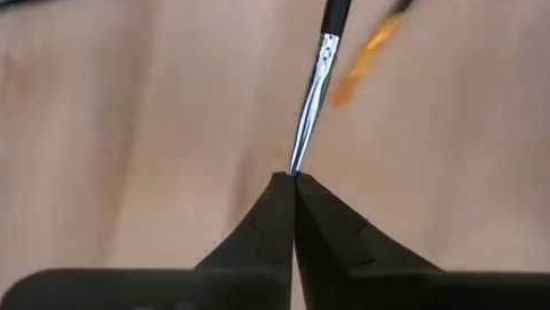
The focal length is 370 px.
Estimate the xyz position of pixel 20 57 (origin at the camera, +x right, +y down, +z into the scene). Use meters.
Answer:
(-0.093, -0.036, 0.130)

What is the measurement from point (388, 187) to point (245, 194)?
0.199ft

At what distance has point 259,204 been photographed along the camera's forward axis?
0.274 feet

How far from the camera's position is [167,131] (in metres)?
0.142

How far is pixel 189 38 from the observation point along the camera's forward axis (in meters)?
0.136

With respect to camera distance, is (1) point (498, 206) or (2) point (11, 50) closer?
(2) point (11, 50)

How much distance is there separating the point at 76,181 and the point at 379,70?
0.127m

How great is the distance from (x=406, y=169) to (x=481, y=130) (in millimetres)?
36

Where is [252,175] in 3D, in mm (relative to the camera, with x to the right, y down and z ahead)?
(-9, 8, 150)

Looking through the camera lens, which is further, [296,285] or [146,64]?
[296,285]

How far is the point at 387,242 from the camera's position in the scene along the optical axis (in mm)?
68

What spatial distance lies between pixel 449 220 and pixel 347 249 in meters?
0.119

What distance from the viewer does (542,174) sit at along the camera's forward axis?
165mm

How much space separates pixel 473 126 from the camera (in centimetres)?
15.7

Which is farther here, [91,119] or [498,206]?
[498,206]

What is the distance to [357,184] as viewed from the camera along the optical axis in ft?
0.512

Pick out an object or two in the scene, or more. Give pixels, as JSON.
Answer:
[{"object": "silver ferrule", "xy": [326, 48]}]

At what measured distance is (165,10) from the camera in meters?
0.133
